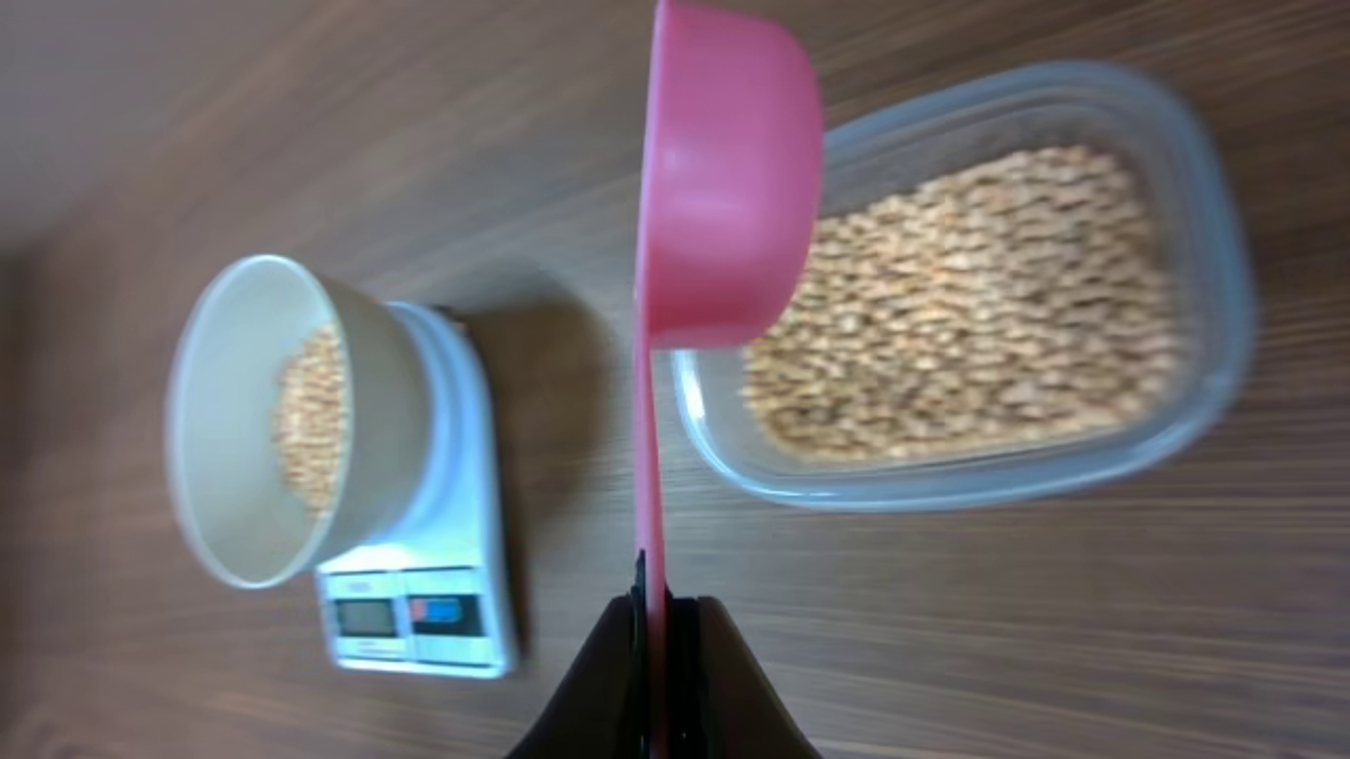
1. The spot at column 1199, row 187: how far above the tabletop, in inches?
It's 2.9 inches up.
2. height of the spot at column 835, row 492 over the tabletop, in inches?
Its height is 2.9 inches.
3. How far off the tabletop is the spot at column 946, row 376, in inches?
Its height is 1.5 inches.
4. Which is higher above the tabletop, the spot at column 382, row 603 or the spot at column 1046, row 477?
The spot at column 1046, row 477 is higher.
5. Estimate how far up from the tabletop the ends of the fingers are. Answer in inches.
The tips are 7.8 inches up.
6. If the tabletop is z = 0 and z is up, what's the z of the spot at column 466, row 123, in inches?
Its height is 0.0 inches.
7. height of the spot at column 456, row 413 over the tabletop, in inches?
Its height is 1.1 inches.
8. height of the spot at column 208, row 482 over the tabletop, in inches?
It's 3.5 inches up.
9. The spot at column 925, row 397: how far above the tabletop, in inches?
Its height is 1.5 inches.
